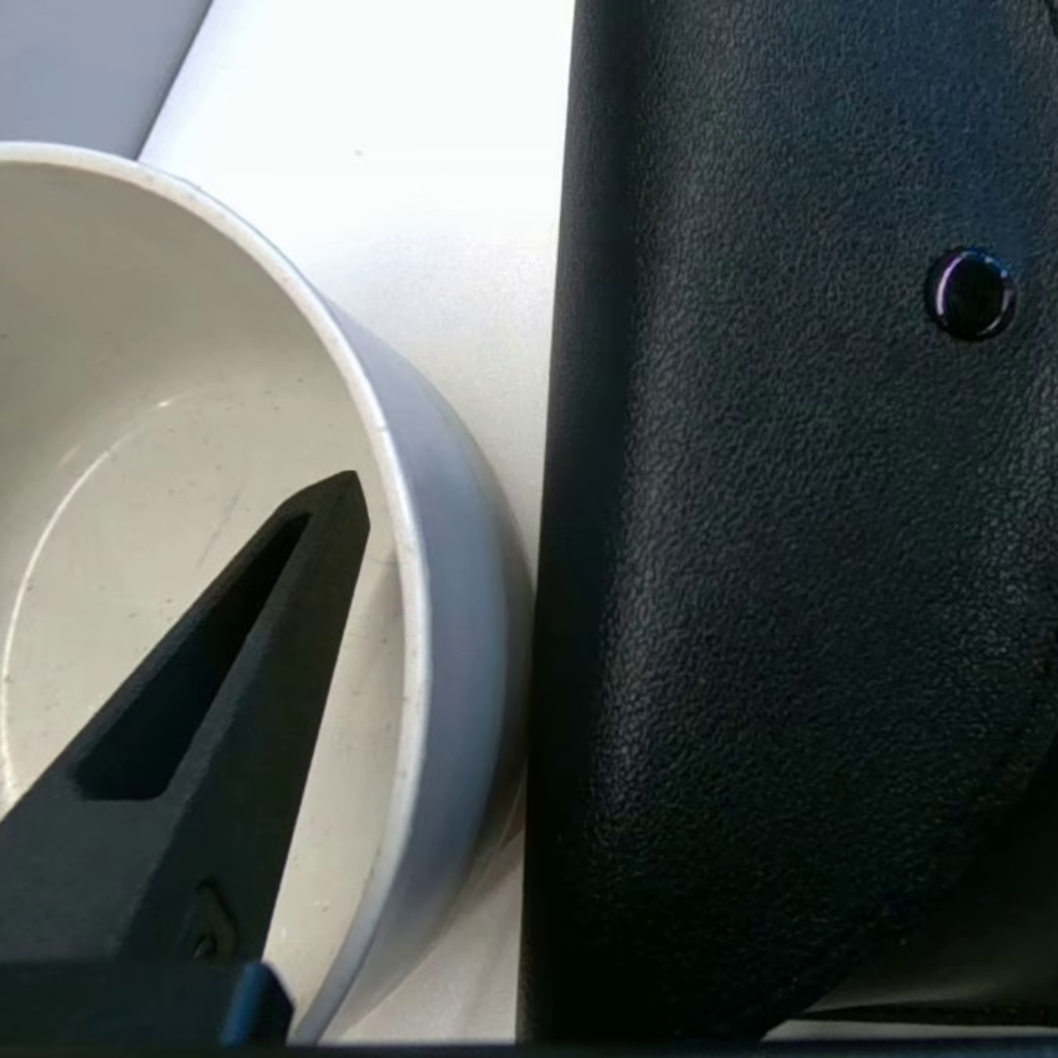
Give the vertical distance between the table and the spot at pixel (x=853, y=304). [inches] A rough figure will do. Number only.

2

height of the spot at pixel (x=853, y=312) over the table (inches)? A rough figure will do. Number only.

2

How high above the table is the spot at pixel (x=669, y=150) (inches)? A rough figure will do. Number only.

2

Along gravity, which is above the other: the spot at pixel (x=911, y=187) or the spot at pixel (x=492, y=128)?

spot at pixel (x=911, y=187)

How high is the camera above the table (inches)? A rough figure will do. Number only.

5

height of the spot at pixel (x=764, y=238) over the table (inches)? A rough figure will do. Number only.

2

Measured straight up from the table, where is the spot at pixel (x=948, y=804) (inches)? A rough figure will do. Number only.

2

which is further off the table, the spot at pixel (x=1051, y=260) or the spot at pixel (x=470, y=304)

spot at pixel (x=1051, y=260)

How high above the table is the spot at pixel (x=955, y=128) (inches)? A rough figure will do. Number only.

2

